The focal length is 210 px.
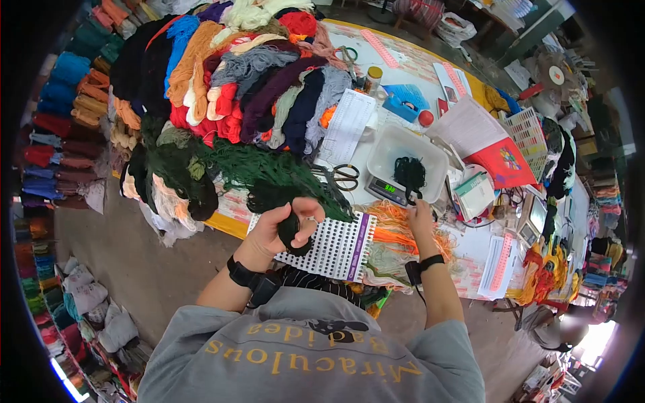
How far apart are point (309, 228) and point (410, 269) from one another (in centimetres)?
35.0

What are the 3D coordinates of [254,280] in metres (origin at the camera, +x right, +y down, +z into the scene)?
(-0.125, 0.135, 0.335)

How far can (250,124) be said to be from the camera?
0.573m

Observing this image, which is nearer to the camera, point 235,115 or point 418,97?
point 235,115

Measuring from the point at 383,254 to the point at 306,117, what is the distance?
52.8 centimetres

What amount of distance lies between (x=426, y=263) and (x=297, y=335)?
37.8 cm

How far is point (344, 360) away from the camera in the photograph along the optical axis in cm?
20.4

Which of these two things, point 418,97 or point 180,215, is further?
point 418,97

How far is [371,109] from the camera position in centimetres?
65.2

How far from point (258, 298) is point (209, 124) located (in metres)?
0.587

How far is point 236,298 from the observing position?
0.326m

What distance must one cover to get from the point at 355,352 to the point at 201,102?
2.383 feet

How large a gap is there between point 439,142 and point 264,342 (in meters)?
0.910

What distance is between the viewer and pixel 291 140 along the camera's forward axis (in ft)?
2.101

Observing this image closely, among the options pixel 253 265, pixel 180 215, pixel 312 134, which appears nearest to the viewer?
pixel 253 265

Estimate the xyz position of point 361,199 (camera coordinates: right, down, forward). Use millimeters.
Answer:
(134, -18, 769)

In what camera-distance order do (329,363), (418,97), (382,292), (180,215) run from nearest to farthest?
(329,363) < (180,215) < (418,97) < (382,292)

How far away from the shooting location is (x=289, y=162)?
725mm

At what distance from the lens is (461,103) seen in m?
0.531

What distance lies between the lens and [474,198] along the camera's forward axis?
67.8 cm

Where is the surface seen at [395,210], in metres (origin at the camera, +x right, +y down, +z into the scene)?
(0.263, 0.025, 0.745)

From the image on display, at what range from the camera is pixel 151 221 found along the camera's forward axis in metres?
1.066

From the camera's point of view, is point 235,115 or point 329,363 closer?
point 329,363
